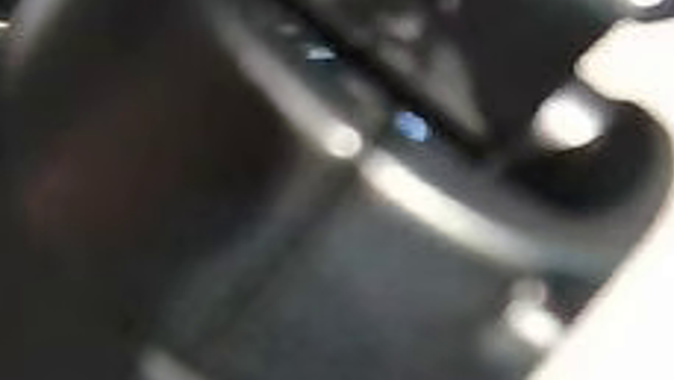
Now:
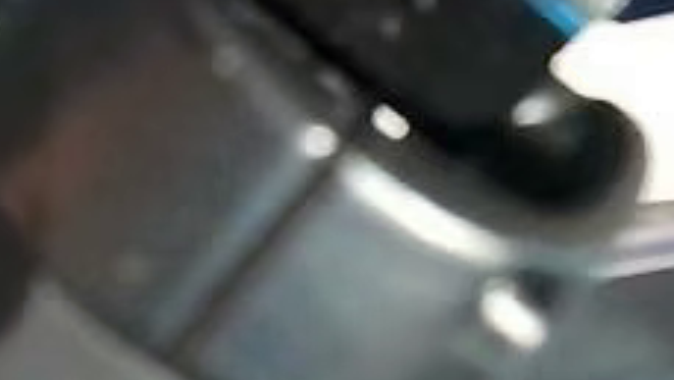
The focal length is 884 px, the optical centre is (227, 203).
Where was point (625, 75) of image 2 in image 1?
out of view
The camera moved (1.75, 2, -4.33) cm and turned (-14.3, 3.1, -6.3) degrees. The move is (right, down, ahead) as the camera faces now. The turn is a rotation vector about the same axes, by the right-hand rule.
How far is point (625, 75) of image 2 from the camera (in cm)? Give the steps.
Same point in image 1: out of view, so can't triangulate
Estimated depth ~ 104.7 cm
